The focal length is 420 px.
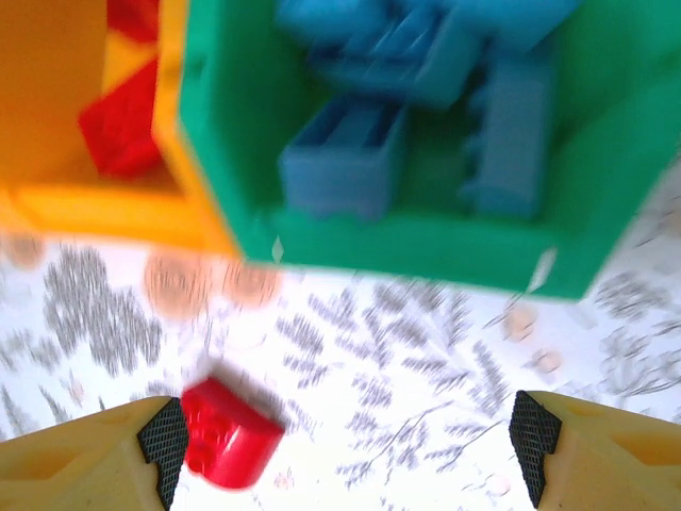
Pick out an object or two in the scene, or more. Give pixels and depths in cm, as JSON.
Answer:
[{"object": "bench", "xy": [427, 352], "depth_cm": 17.6}, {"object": "green bin", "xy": [427, 249], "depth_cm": 13.5}]

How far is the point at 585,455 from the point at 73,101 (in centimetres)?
24.4

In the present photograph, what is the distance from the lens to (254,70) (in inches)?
5.16

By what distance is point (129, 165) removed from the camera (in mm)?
191

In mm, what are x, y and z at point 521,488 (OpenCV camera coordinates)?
(72, 94, 166)

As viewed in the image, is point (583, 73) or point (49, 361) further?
point (49, 361)

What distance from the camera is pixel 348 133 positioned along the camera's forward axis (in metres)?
0.134

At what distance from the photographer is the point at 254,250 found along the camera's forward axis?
15.4cm

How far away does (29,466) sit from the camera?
6.7 centimetres

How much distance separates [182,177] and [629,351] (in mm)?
173

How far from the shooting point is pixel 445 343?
0.571 feet

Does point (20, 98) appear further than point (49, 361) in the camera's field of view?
No

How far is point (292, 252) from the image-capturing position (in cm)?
15.1

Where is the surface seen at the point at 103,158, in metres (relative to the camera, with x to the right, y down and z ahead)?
(-0.112, -0.045, 0.191)

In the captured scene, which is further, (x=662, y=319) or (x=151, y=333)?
(x=151, y=333)

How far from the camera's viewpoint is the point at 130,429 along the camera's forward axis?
0.073 meters

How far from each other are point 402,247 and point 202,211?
0.071 metres
